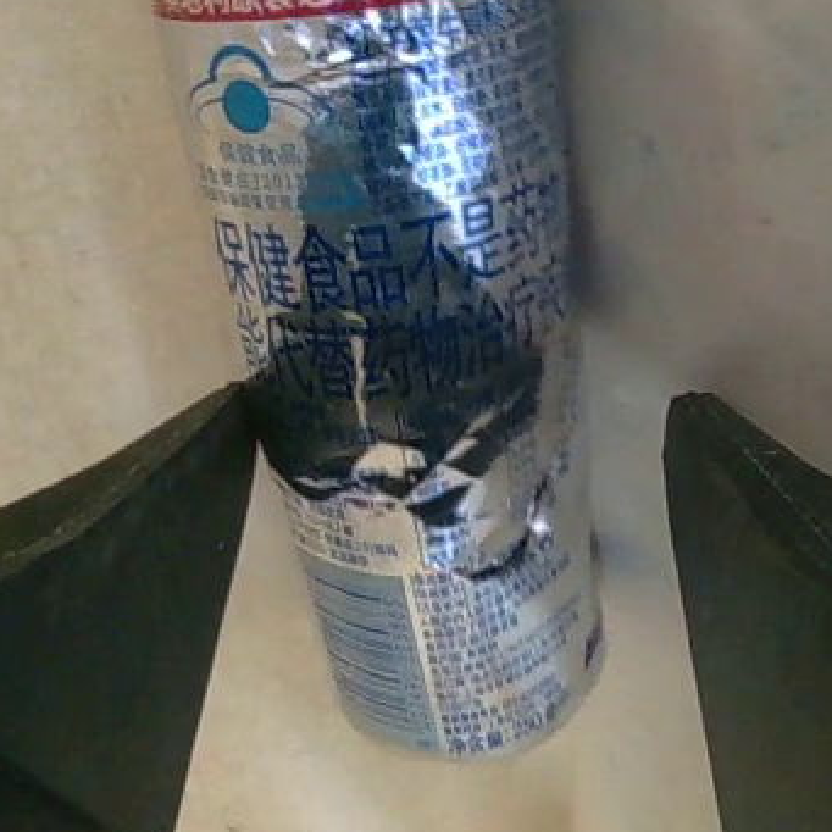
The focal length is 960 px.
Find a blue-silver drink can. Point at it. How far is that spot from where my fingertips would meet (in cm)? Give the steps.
Where the fingertips would meet: pixel (468, 415), depth: about 14.9 cm
Blue-silver drink can: pixel (364, 57), depth: about 11.0 cm
Ahead = object depth - fingertip depth = 11.0 - 14.9 = -3.9 cm
Right of the fingertips: about -1.0 cm
Down from the fingertips: about -4.6 cm
Distance = sqrt(ahead^2 + right^2 + down^2) = sqrt((-3.9)^2 + (-1.0)^2 + (-4.6)^2) = 6.1 cm
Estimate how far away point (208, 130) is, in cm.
11.9
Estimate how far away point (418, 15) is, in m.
0.110
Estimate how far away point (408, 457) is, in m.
0.131
